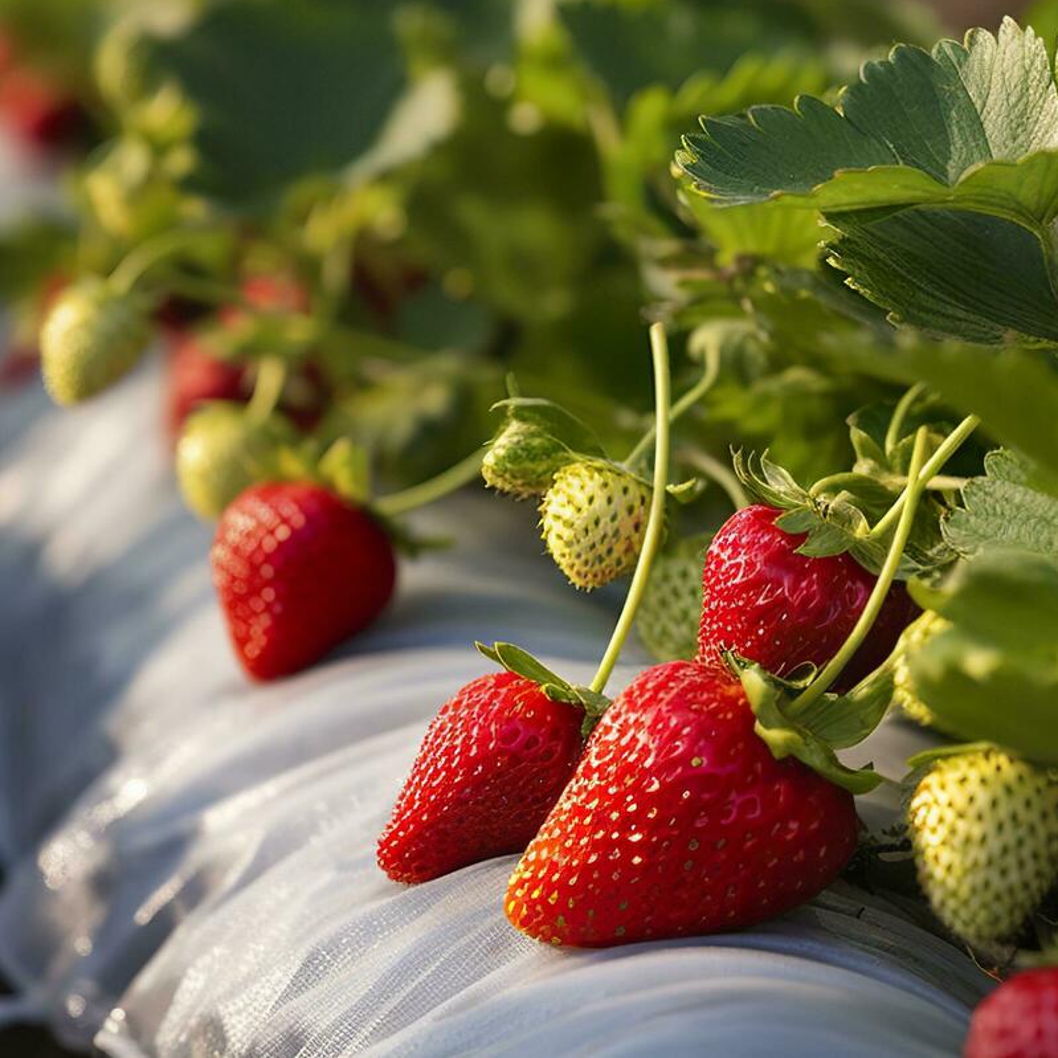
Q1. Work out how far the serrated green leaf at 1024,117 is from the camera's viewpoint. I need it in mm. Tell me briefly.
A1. I'd estimate 426 millimeters.

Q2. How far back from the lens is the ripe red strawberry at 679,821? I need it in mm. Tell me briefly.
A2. 404 millimeters.

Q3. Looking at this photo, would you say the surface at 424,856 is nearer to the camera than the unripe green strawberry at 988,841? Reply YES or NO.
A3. NO.

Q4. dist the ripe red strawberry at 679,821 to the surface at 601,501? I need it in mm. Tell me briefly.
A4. approx 62 millimeters

